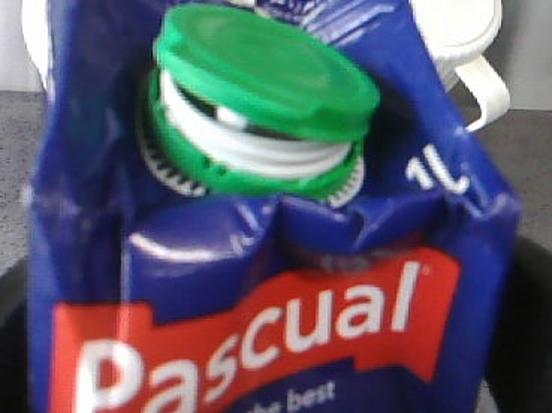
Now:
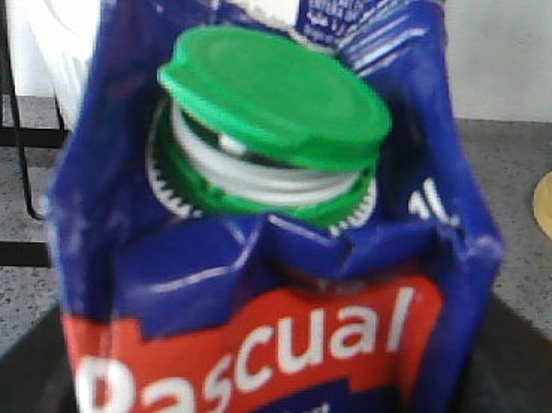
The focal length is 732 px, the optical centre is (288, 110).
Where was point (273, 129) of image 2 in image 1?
moved
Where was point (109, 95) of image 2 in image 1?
on the gripper
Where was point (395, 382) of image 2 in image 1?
on the gripper
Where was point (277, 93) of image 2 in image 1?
moved
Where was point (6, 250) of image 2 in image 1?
hidden
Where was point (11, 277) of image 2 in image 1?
hidden
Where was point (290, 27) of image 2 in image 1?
moved
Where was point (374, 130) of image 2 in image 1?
moved
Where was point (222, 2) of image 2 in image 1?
moved
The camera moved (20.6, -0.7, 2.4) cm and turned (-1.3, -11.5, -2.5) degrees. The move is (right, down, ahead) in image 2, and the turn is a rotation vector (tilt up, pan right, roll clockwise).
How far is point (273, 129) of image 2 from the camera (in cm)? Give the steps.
Match in image 1: it moved, so can't triangulate
Depth by eye ≈ 7.7 cm
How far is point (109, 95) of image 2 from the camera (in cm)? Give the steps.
Match in image 1: it moves with the camera, so can't triangulate
Depth by eye ≈ 8.1 cm
